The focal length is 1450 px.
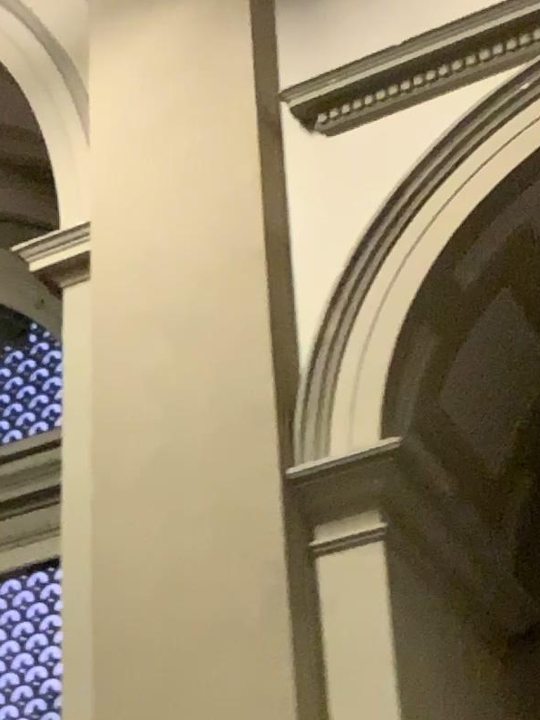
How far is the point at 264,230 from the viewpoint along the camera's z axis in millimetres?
3962

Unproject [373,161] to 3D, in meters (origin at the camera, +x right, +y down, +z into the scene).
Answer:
(0.27, -0.52, 4.01)

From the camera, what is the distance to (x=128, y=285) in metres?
4.00

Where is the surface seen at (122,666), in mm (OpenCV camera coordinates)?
(-352, 728, 3410)

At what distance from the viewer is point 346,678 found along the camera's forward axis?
319 centimetres

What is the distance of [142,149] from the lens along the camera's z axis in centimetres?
423

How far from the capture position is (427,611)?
3485 mm

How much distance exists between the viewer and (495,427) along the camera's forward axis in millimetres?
4199

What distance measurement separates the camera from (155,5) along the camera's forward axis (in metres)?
4.48

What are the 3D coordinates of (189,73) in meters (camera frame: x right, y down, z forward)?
(-0.23, -0.81, 4.27)

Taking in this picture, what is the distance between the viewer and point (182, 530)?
351 centimetres

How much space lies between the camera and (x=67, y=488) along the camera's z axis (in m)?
3.76

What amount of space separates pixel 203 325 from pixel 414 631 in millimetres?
985
